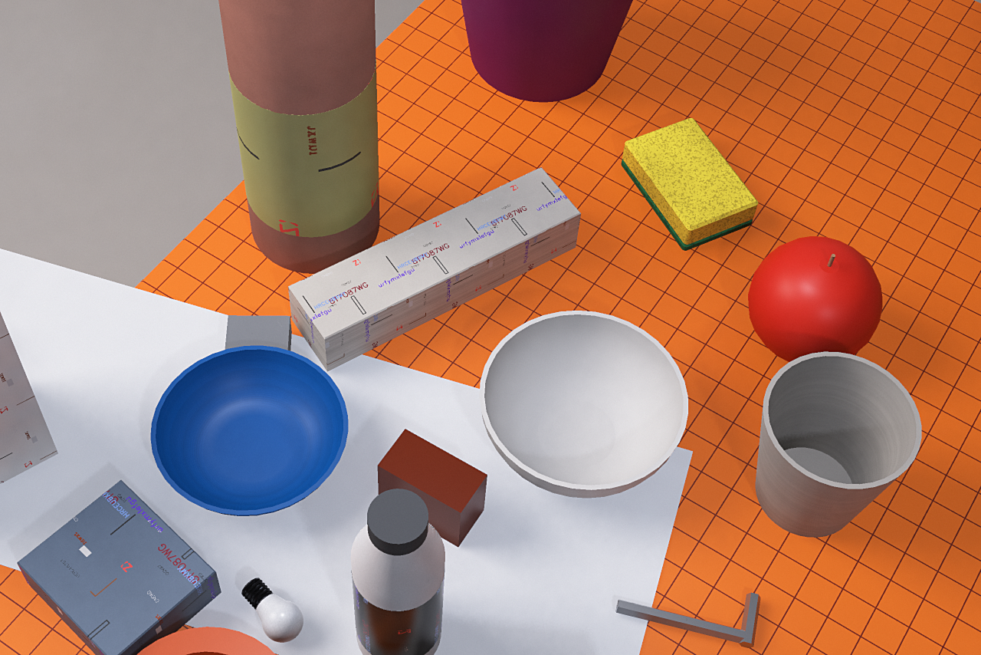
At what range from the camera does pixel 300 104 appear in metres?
0.820

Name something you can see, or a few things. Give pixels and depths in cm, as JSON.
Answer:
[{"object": "sponge", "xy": [688, 183], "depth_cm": 98.3}, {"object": "box", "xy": [433, 268], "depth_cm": 91.4}]

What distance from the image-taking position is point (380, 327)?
0.908m

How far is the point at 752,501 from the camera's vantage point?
2.870 feet

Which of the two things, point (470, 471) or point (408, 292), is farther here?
point (408, 292)

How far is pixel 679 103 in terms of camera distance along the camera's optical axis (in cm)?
106.0

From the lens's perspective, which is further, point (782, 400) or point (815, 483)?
point (782, 400)

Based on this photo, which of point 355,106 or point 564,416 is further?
point 564,416

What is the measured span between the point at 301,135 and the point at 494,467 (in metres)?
0.233

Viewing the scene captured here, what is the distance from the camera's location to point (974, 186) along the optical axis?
102.8 centimetres

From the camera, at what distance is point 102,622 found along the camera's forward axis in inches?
30.66

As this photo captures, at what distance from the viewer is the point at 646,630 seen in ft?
2.703

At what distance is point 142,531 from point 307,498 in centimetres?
10.1

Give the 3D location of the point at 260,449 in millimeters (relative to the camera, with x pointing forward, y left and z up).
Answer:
(873, 141, -74)

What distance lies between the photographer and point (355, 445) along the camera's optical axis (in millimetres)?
882

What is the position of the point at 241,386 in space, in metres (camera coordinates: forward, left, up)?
(0.891, 0.156, -0.037)

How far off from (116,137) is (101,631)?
4.091ft

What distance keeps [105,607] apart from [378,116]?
0.420 metres
